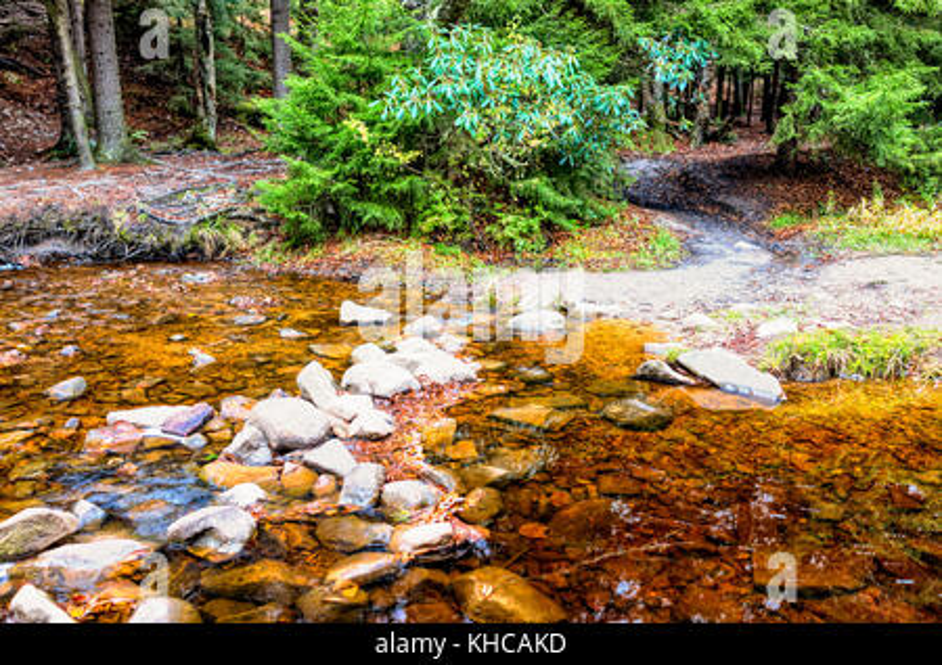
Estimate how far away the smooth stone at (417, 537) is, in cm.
261.9
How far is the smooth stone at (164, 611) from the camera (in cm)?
215.2
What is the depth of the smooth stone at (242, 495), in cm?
298.4
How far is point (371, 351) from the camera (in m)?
5.023
